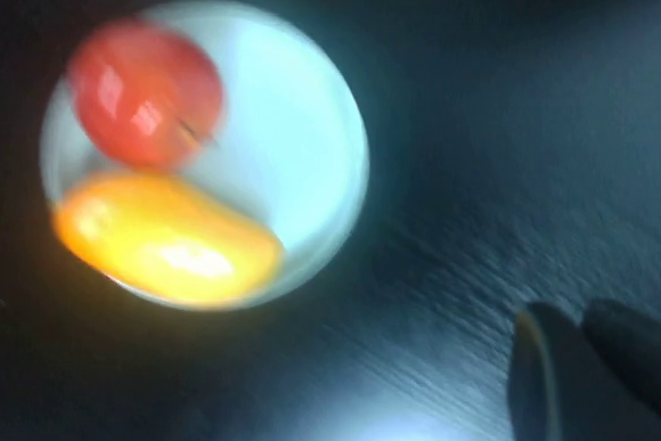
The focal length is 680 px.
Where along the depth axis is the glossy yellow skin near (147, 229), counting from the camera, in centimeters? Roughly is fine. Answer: 34 centimeters or so.
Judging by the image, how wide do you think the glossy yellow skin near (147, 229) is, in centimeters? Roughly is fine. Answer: About 6 centimeters, judging by the image.
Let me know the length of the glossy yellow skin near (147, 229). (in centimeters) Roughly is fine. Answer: Approximately 11 centimeters.
